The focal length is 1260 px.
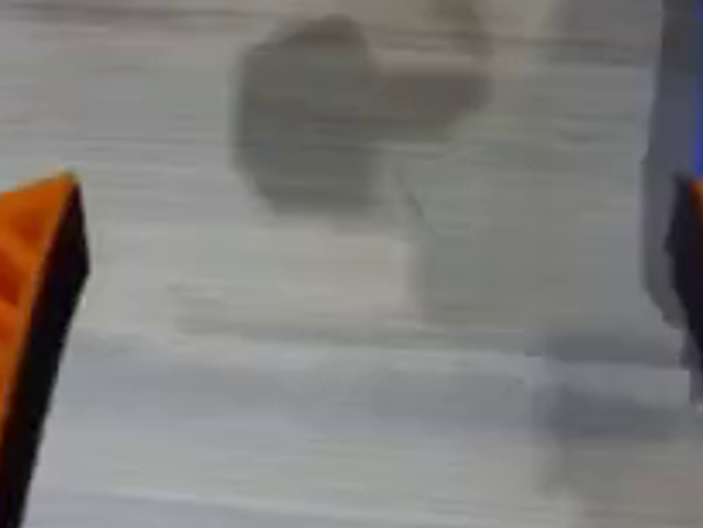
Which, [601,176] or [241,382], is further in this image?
[241,382]

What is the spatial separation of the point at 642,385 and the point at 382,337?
0.079 meters

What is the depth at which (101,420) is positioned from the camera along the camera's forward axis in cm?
39.1

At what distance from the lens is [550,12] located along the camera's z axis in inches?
13.57

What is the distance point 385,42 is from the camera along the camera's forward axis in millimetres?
350

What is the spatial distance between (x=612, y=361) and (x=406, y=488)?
7.4 cm

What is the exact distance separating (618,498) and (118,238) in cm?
17.0

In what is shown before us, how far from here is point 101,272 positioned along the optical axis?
0.377m

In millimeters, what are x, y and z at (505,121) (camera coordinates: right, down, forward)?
(44, -41, 355)

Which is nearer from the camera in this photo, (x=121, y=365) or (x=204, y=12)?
(x=204, y=12)

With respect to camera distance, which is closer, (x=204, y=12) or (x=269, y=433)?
(x=204, y=12)

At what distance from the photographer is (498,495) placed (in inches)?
15.34

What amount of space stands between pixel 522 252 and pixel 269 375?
8.5 cm

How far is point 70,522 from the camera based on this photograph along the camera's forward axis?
40.2cm

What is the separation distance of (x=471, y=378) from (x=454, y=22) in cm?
10.7

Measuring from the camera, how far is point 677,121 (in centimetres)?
35.1

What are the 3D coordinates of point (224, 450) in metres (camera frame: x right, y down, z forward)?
(-0.039, 0.057, 0.391)

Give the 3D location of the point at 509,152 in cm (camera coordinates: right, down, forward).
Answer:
(4.5, -3.2, 35.7)

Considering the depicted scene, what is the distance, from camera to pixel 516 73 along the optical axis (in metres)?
0.351

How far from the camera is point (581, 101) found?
35.2cm

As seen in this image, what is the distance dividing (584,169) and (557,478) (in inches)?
3.80
